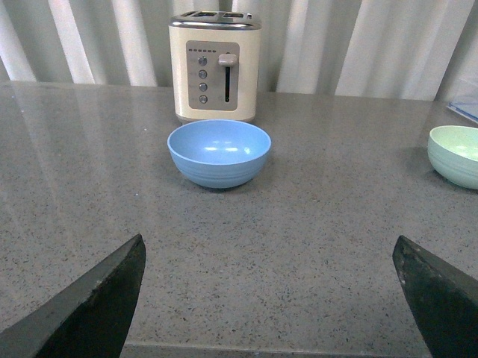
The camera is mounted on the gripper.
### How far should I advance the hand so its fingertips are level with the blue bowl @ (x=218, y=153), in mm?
339 millimetres.

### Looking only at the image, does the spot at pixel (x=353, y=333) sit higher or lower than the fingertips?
Lower.

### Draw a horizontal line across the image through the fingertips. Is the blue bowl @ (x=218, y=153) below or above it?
Above.

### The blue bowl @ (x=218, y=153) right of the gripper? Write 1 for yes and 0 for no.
0

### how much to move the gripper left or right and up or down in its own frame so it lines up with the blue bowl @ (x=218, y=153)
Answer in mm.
Left 39 millimetres; down 118 millimetres.

